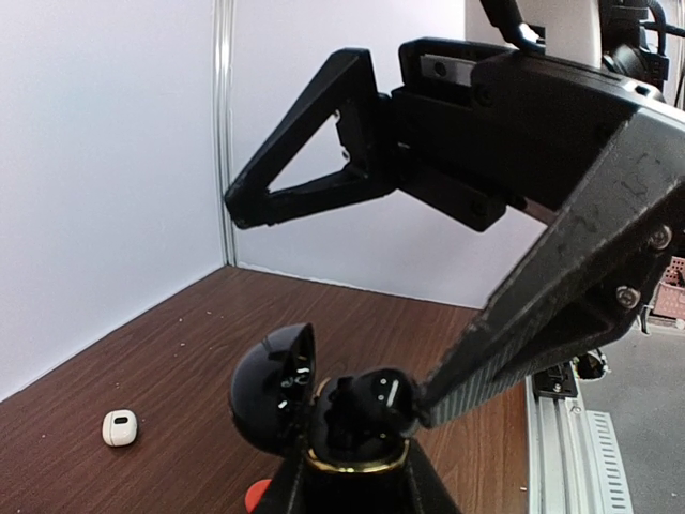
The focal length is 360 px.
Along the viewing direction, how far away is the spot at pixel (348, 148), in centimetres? 14.8 centimetres.
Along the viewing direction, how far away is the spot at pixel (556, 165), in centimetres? 9.1 centimetres.
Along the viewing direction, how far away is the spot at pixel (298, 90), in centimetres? 73.2 centimetres.
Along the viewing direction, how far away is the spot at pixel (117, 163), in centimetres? 56.7 centimetres.
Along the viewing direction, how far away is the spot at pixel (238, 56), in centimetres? 75.0 centimetres.
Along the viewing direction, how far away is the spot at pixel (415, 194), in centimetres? 15.7 centimetres.
